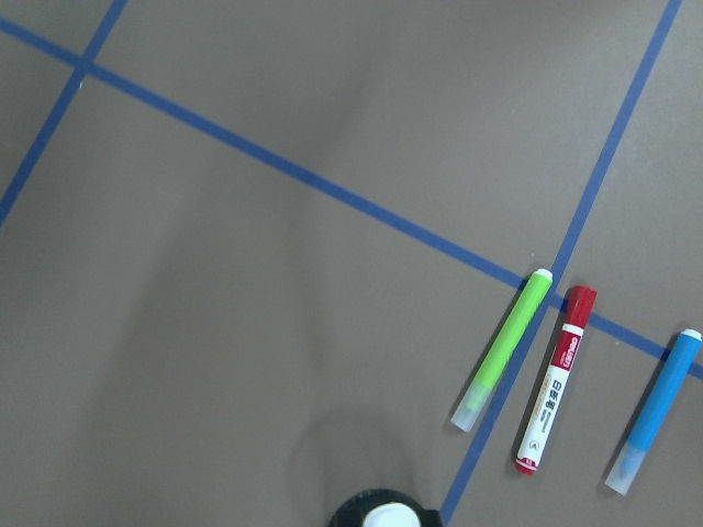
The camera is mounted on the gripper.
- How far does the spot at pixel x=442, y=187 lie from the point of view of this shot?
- 39.8 centimetres
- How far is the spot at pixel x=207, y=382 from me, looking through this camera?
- 38.2 centimetres
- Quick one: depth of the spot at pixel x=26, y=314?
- 38.3 centimetres
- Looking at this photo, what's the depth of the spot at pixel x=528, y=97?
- 40.4 centimetres
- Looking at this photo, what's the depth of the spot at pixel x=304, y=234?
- 39.3 centimetres
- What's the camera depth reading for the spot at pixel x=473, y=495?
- 38.0 centimetres
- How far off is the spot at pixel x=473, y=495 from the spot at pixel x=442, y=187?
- 23.4 centimetres
